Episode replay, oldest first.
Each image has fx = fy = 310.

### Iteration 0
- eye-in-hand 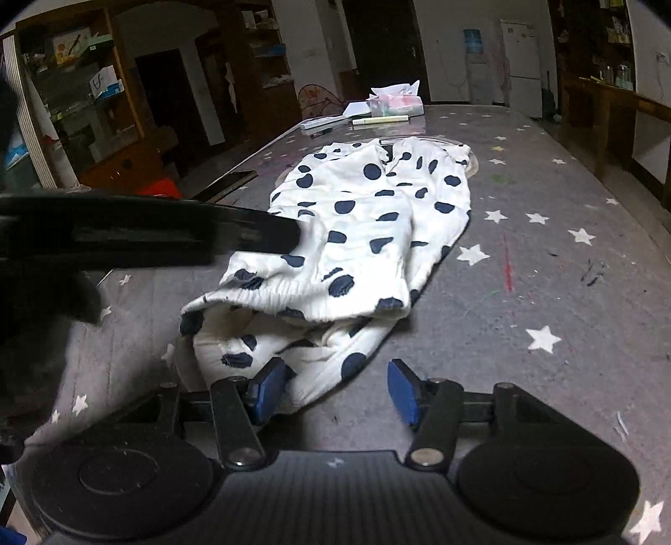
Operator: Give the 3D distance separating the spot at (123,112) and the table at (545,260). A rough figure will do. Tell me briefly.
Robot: Close to 2.7 meters.
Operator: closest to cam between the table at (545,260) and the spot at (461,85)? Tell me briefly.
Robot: the table at (545,260)
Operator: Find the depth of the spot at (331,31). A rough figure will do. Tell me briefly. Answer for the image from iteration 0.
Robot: Approximately 3.2 meters.

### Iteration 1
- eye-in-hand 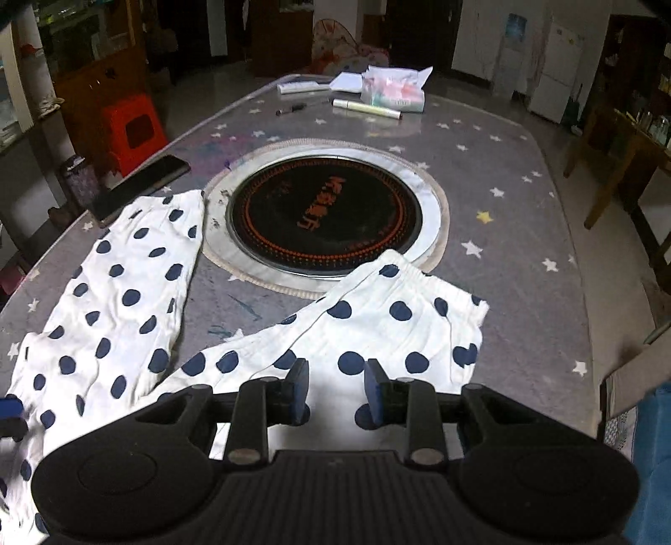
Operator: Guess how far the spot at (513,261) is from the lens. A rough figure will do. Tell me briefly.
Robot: Roughly 0.3 meters.

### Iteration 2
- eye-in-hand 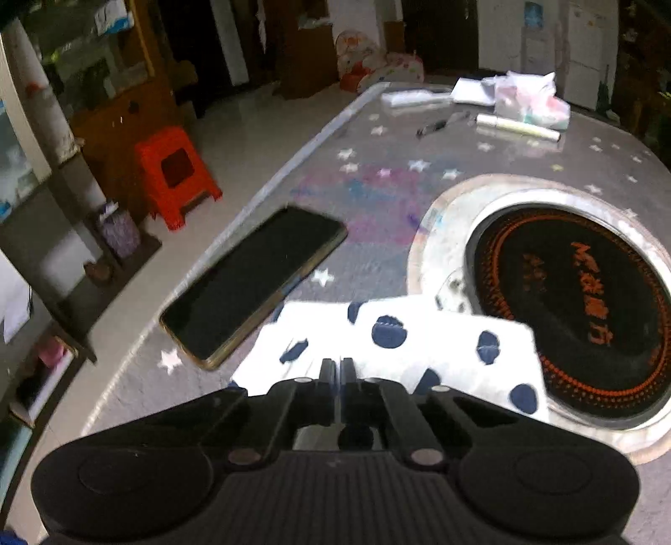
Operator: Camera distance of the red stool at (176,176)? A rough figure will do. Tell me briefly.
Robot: Close to 1.4 meters.
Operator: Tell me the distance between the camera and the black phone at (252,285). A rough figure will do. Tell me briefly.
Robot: Its depth is about 0.2 meters.
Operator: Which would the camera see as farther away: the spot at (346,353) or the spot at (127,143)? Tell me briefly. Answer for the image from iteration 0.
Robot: The spot at (127,143) is deeper.
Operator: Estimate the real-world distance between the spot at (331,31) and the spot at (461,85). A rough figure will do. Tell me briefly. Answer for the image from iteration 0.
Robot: ~2.0 meters
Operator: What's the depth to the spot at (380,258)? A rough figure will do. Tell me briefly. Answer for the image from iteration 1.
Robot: About 0.3 meters from the camera.
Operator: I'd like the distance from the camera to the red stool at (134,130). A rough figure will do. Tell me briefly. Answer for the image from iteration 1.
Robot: I'd estimate 1.4 meters.
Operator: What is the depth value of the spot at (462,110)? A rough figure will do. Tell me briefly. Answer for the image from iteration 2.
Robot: Roughly 0.4 meters.
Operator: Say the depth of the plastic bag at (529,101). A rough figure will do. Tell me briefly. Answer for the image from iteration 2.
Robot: Close to 0.4 meters.
